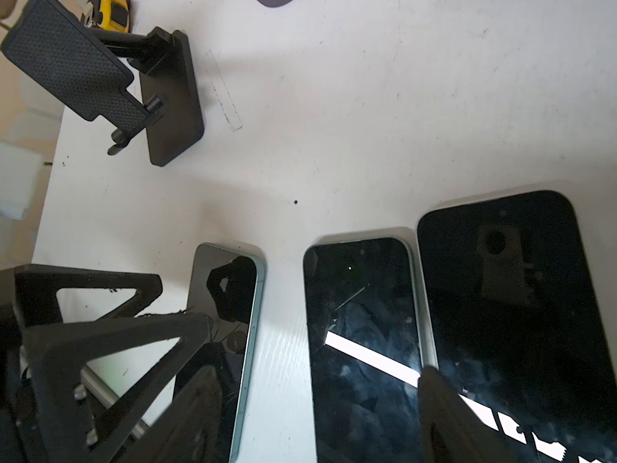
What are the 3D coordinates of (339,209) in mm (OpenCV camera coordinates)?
(21, -14, 202)

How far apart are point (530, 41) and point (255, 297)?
8.67 inches

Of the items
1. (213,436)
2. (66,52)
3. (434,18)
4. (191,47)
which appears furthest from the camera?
(191,47)

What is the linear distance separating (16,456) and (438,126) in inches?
9.24

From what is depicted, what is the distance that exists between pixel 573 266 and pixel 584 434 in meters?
0.07

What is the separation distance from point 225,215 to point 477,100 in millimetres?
196

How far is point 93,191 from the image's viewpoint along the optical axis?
37.2 cm

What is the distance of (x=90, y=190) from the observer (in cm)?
37.6

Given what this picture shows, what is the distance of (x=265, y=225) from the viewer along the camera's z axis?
0.765 ft

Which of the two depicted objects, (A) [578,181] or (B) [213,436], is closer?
(B) [213,436]

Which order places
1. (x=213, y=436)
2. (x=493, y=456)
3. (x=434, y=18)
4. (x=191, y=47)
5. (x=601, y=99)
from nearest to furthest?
(x=493, y=456)
(x=213, y=436)
(x=601, y=99)
(x=434, y=18)
(x=191, y=47)

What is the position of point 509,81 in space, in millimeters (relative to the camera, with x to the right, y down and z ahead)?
(107, -75, 153)

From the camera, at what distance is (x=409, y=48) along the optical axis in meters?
0.18

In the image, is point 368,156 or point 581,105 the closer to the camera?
point 581,105

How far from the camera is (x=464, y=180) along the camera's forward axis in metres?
0.16

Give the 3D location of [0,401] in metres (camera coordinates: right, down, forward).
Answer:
(-0.118, 0.060, 0.126)

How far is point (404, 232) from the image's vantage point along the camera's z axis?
17.9cm

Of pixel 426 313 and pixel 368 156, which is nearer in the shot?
pixel 426 313

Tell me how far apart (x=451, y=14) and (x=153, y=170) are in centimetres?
28.7

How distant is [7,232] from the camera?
18.70 inches

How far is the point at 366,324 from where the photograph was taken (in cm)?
17.9

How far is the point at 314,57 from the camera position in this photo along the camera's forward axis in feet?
0.72

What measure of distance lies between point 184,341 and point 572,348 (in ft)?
0.61
